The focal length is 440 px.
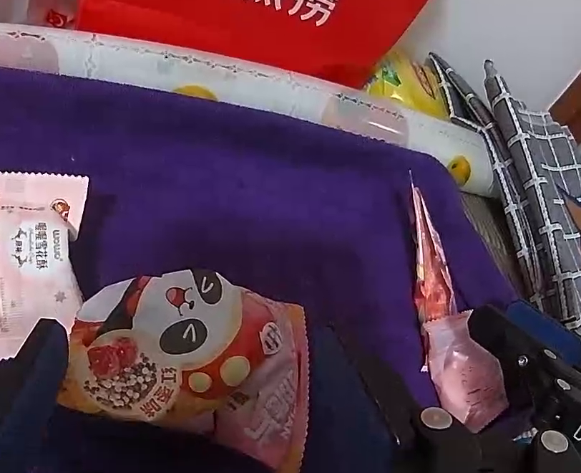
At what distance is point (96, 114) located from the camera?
0.203m

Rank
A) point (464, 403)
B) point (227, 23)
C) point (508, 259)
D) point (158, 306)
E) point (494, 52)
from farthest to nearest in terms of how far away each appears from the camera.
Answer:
point (494, 52) → point (508, 259) → point (227, 23) → point (464, 403) → point (158, 306)

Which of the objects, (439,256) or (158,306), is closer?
(158,306)

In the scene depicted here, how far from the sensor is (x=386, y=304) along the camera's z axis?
0.839 feet

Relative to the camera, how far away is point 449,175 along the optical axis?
0.332m

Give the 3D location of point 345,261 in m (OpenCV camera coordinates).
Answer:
(0.033, 0.015, 0.258)

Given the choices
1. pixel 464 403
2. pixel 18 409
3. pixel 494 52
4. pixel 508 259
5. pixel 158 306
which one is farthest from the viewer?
pixel 494 52

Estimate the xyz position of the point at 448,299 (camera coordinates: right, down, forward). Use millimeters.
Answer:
(97, 38, 254)

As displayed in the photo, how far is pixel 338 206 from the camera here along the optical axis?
282mm

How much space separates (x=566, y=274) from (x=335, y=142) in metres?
0.240

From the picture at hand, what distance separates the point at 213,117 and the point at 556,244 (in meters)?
0.307

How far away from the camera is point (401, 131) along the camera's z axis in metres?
0.320

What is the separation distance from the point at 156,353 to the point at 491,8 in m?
0.514

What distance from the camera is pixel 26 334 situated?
0.441 feet

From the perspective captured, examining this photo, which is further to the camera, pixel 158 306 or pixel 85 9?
pixel 85 9

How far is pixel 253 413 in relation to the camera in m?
0.141

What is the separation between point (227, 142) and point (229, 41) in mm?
82

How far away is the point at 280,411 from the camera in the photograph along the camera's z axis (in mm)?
147

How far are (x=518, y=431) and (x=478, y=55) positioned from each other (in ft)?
1.462

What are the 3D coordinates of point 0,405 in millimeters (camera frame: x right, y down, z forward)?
(-54, 34, 67)

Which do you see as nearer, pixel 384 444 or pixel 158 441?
pixel 384 444

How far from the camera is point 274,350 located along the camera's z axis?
0.480 ft

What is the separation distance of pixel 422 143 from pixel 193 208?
0.201 meters
